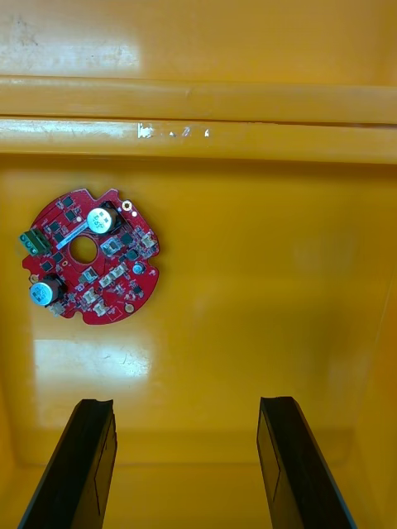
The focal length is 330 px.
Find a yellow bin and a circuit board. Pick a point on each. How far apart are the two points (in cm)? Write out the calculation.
Yellow bin: pixel (266, 171), depth ≈ 20.9 cm
Circuit board: pixel (120, 276), depth ≈ 21.6 cm
Gap in the image plane ≈ 11.7 cm
Depth gap = 21.6 − 20.9 = 0.7 cm
Total distance = √(gap in the image plane² + depth gap²) = √(11.7² + 0.7²) = 11.7 cm
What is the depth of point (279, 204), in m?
0.216
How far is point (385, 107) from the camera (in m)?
0.139
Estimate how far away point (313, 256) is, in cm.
22.8
